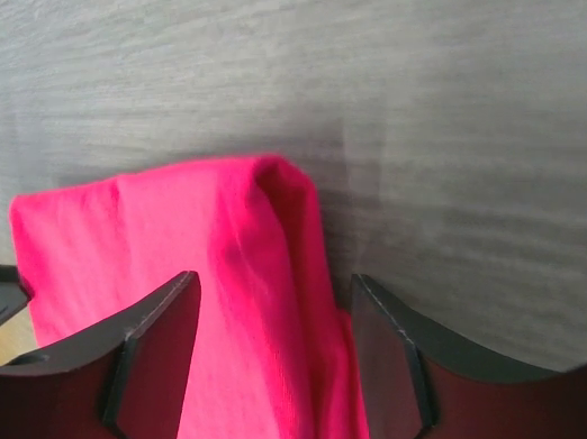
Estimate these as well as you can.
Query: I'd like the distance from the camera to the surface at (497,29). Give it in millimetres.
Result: I'd say 113 millimetres.
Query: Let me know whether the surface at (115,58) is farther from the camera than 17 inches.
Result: No
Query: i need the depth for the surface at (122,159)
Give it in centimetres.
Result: Estimated at 23.9 centimetres.
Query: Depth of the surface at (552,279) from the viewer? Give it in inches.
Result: The surface at (552,279) sits about 4.5 inches away.
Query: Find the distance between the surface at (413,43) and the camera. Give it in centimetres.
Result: Depth: 12.7 centimetres.
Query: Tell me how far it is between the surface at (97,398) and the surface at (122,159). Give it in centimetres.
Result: Close to 19.6 centimetres.
